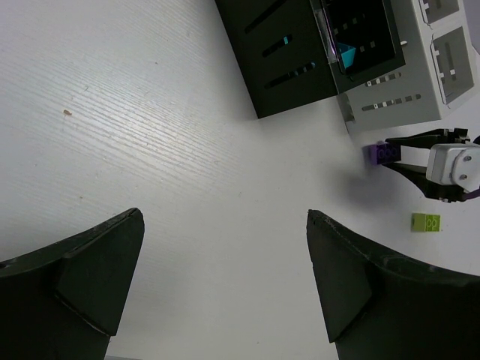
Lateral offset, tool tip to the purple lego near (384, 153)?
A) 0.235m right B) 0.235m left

A

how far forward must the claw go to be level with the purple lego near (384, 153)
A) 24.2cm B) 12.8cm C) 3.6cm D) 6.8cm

A

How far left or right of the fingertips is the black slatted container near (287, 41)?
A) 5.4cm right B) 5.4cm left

A

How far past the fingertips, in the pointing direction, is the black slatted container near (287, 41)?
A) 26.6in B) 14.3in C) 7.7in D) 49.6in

C

